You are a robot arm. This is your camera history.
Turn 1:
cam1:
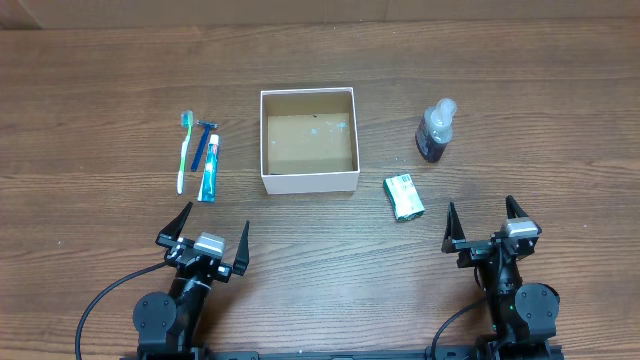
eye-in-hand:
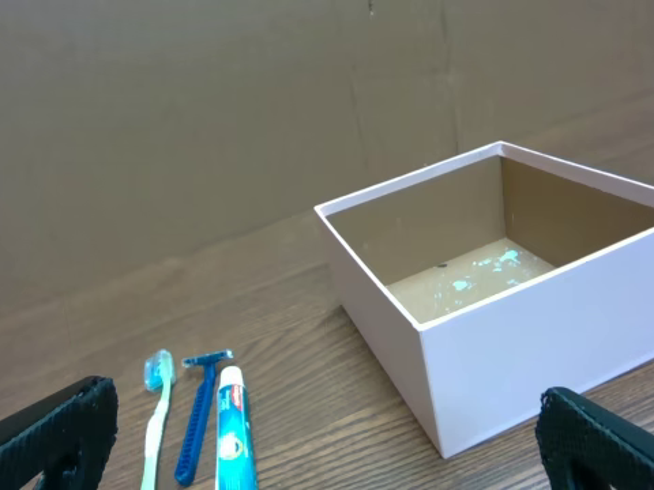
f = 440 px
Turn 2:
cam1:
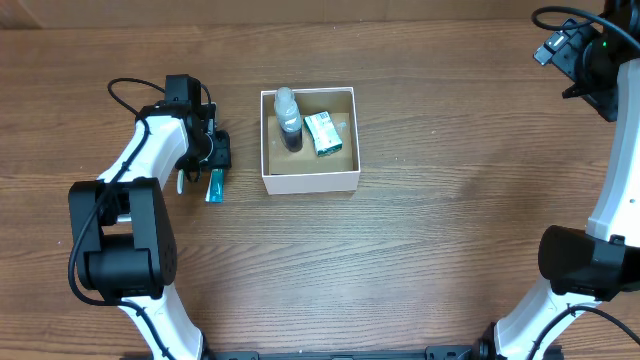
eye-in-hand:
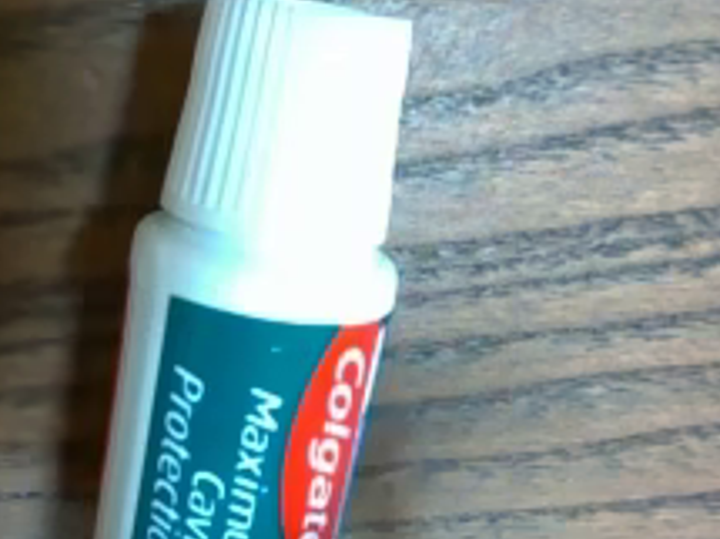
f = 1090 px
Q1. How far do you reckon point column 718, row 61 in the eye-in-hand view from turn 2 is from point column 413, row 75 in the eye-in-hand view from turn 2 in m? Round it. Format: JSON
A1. {"value_m": 0.03}

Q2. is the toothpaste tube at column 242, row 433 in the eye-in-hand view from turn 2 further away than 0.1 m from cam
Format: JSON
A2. {"value": false}

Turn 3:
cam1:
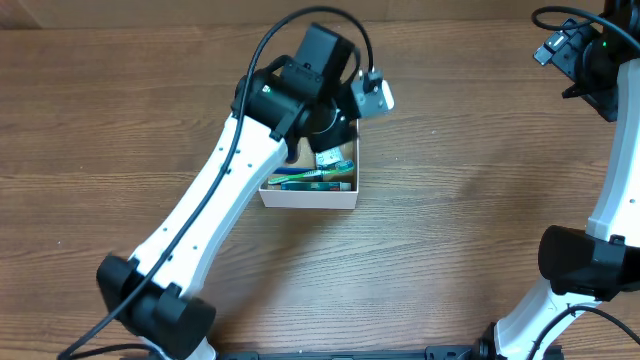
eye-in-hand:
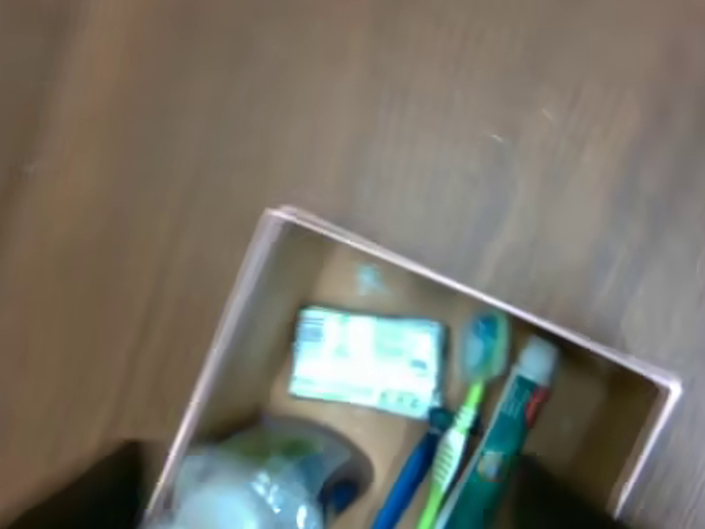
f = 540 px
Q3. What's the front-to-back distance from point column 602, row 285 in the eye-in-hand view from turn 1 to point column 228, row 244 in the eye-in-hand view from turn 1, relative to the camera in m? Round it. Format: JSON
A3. {"value_m": 0.36}

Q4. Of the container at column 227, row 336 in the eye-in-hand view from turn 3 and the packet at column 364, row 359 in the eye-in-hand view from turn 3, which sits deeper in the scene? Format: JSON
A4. {"value": "packet"}

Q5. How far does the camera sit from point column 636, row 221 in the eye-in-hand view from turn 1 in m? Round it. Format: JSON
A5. {"value_m": 0.29}

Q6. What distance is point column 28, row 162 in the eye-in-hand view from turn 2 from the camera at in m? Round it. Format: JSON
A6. {"value_m": 0.10}

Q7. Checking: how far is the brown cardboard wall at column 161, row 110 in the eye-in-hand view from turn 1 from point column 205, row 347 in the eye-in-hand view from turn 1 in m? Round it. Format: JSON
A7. {"value_m": 0.30}

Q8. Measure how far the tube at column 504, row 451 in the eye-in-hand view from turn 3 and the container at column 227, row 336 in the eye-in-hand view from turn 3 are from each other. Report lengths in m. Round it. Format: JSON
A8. {"value_m": 0.17}

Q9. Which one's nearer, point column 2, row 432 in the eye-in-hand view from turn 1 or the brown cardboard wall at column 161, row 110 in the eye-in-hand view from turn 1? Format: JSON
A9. {"value": "point column 2, row 432 in the eye-in-hand view from turn 1"}

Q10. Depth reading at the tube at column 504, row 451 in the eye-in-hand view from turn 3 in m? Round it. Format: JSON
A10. {"value_m": 0.30}

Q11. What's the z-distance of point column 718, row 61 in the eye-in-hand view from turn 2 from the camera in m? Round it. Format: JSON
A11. {"value_m": 0.11}

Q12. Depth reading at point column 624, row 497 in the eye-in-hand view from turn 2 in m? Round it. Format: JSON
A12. {"value_m": 0.12}

